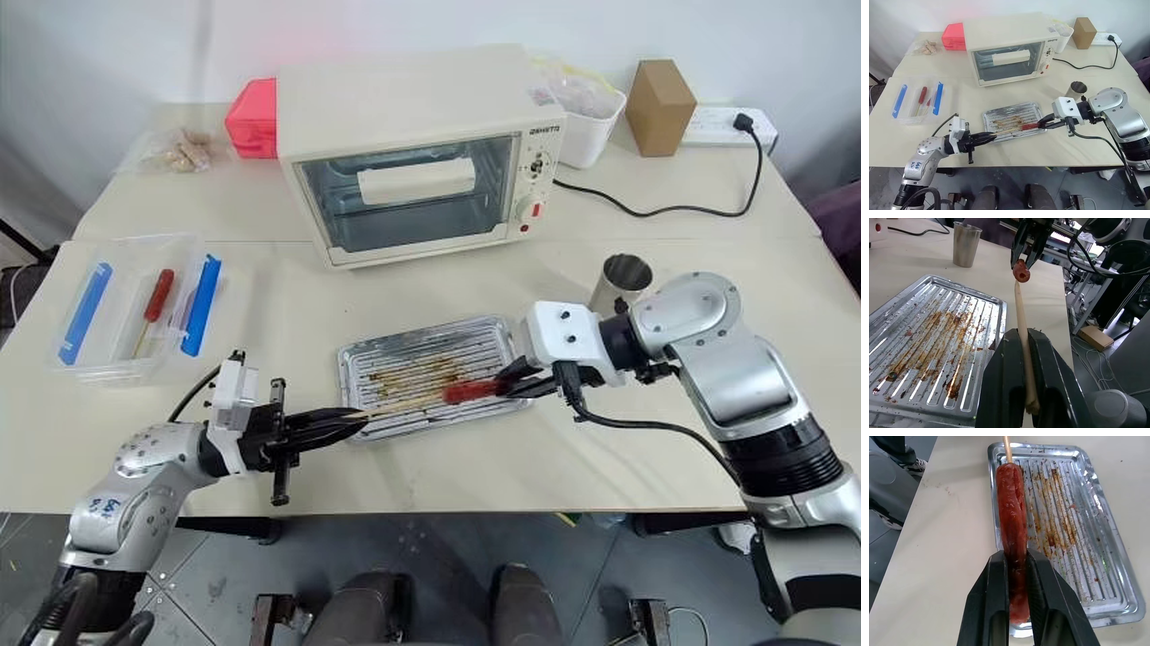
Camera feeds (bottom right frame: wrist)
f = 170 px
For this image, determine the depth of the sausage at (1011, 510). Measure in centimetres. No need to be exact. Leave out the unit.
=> 9
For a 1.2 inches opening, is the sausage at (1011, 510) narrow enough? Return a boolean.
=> true
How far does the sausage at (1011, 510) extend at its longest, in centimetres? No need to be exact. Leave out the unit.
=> 9
